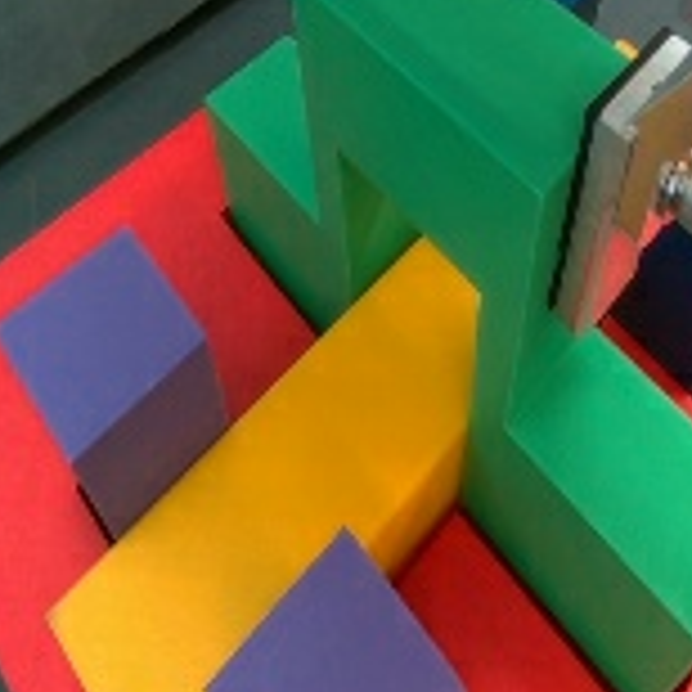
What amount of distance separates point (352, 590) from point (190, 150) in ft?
0.502

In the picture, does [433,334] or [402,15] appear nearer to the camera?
[402,15]

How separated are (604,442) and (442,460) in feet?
0.118

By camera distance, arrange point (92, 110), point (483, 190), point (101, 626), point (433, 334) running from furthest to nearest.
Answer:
point (92, 110) → point (433, 334) → point (101, 626) → point (483, 190)

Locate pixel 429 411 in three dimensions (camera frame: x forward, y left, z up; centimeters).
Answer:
(16.3, -1.9, -1.1)

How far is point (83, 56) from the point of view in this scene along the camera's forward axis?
0.316 meters

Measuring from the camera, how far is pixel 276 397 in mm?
165

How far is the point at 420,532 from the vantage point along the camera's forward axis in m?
0.175

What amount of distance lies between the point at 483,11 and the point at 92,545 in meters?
0.133

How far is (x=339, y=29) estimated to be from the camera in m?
0.128

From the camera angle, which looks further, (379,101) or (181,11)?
(181,11)

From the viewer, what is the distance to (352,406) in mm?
163

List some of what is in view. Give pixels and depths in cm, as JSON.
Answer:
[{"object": "yellow bar", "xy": [285, 545], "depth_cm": 15.0}]

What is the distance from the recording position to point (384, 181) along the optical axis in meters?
0.142

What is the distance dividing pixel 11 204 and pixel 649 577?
0.885 ft

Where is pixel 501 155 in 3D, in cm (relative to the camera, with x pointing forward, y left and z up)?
(10.8, -2.4, 2.3)

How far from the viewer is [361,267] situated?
184 mm

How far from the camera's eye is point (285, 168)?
0.620 feet
